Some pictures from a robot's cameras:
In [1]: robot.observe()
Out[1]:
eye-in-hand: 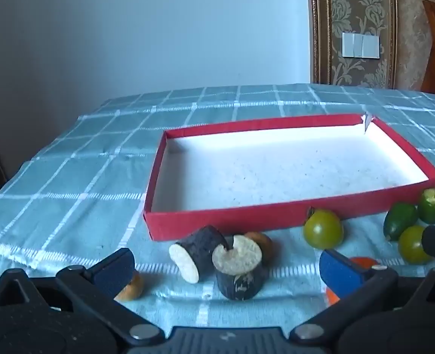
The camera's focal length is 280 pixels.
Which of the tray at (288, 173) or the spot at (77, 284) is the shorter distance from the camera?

The spot at (77, 284)

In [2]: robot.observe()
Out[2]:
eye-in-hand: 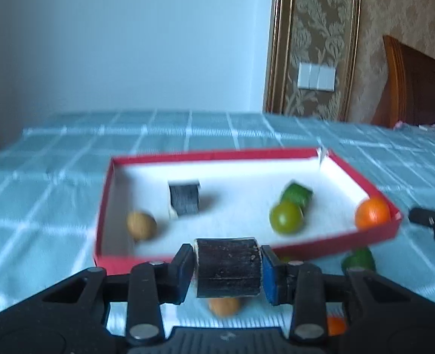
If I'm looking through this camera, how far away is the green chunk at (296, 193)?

About 0.295 meters

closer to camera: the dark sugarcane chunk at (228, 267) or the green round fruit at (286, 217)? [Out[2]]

The dark sugarcane chunk

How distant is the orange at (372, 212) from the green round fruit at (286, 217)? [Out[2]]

About 0.095 meters

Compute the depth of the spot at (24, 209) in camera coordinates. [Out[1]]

About 0.304 meters

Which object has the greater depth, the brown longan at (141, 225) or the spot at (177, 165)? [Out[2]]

The spot at (177, 165)

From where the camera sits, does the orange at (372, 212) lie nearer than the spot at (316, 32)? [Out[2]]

Yes

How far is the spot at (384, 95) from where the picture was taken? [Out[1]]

About 0.592 meters

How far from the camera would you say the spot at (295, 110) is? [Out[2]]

About 0.946 meters

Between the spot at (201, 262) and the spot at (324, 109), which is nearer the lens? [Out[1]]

The spot at (201, 262)

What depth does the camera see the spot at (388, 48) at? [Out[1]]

About 0.832 meters

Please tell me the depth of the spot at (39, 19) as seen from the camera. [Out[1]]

About 0.672 meters

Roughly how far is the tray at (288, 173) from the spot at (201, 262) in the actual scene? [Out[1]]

About 0.170 meters

